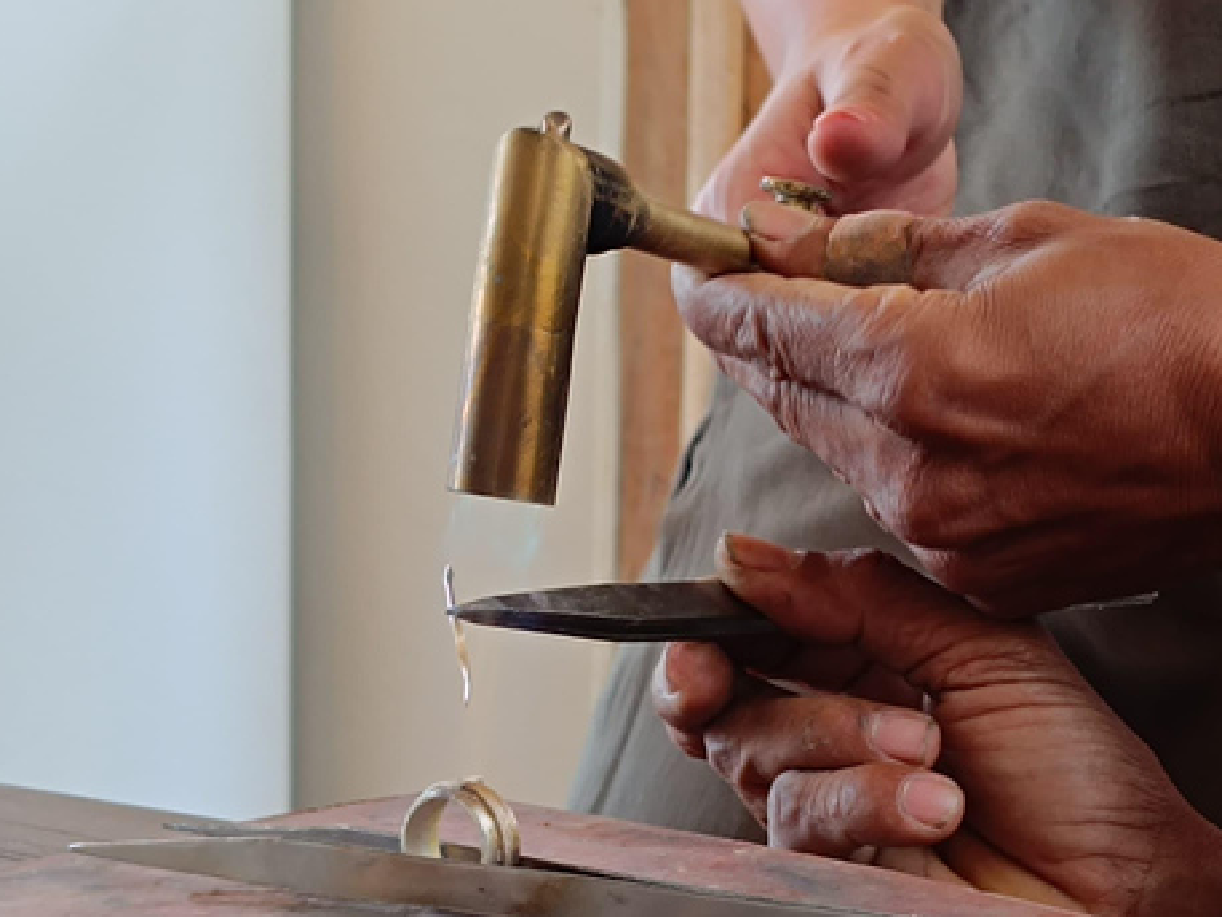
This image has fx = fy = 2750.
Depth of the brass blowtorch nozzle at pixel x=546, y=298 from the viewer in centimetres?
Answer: 53.3cm
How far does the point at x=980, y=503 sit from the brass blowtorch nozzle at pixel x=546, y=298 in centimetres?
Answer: 11.0cm
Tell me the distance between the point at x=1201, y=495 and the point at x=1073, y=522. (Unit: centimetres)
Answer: 2.8cm
